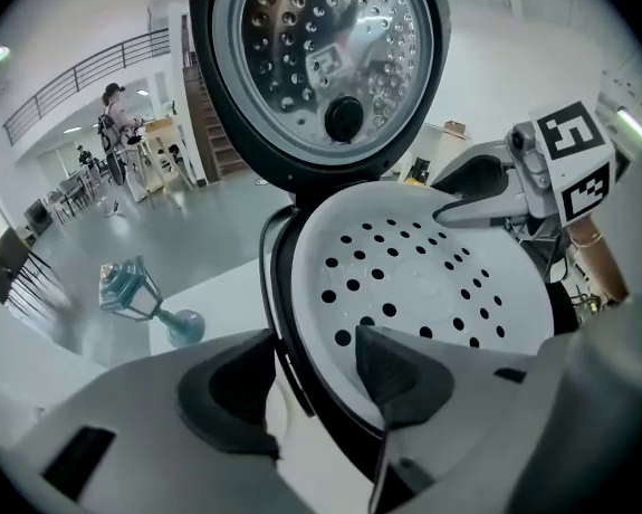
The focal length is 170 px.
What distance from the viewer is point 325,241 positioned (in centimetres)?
13.1

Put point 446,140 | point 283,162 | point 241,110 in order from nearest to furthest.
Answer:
point 241,110 → point 283,162 → point 446,140

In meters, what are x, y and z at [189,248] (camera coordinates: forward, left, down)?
(1.083, 1.005, -0.053)

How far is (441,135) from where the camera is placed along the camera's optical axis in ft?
4.721

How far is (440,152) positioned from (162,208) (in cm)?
321.2

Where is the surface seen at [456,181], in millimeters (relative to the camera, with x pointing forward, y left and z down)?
(171, -174, -94)

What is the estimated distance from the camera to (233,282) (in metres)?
0.331

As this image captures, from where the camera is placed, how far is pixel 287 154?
0.131m

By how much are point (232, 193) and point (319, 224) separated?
177.7cm

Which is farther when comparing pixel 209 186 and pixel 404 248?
pixel 209 186

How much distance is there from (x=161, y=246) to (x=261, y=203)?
959 millimetres

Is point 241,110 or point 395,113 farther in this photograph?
point 395,113

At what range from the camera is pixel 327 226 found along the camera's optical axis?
13.2 cm

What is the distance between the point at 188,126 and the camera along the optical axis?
3.694 feet

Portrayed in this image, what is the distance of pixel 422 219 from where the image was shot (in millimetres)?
188

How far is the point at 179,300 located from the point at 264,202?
1.308 metres

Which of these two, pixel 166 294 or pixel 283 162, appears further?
pixel 166 294

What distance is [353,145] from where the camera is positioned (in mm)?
168

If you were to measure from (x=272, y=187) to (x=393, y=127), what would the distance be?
166.8 cm

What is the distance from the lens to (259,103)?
9.0cm

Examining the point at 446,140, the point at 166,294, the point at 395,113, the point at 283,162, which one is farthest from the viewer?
the point at 446,140

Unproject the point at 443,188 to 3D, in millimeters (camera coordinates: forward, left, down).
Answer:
(180, -159, -86)

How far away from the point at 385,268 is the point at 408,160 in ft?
6.067
